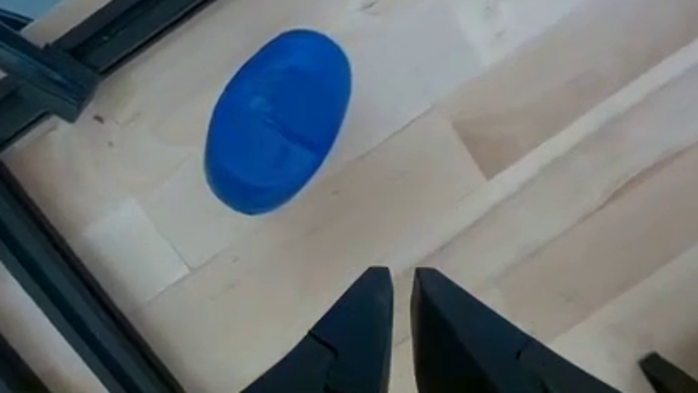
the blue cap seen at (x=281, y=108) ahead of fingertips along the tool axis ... 80mm
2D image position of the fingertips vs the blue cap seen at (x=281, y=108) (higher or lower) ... lower
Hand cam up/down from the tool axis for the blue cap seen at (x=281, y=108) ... up
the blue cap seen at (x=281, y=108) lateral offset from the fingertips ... left 33mm
